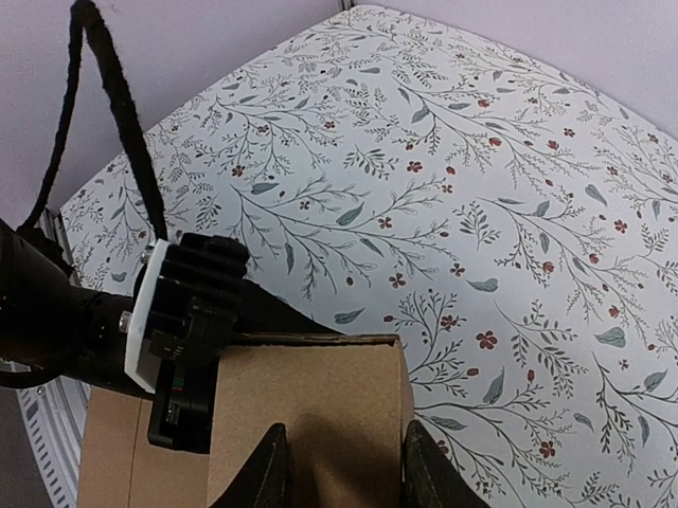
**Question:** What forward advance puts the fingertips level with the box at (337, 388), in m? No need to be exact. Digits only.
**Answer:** 0.01

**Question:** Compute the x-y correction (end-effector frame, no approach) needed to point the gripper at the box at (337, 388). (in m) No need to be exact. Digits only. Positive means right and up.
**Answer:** (0.00, 0.01)

